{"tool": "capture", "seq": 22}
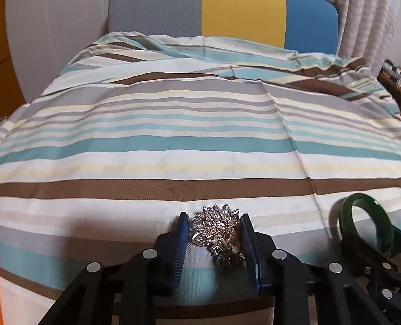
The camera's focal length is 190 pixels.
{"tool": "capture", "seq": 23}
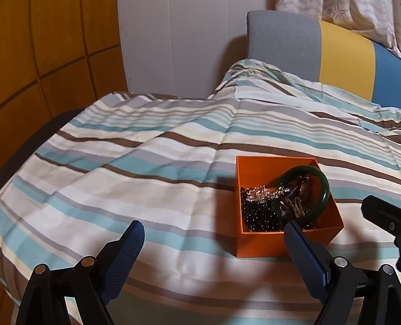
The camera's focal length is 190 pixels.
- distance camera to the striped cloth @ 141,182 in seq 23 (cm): 26
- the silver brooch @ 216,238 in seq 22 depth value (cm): 11
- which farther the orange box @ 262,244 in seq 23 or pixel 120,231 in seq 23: pixel 120,231 in seq 23
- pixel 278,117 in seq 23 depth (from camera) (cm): 38
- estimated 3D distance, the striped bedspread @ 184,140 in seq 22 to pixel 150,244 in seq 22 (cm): 10
